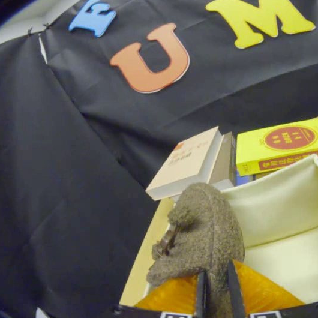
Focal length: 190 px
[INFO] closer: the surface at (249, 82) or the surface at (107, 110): the surface at (249, 82)
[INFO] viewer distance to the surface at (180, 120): 80.1cm
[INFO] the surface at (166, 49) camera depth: 68.2cm
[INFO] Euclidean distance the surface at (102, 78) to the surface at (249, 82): 66.0cm
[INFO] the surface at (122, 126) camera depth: 89.0cm
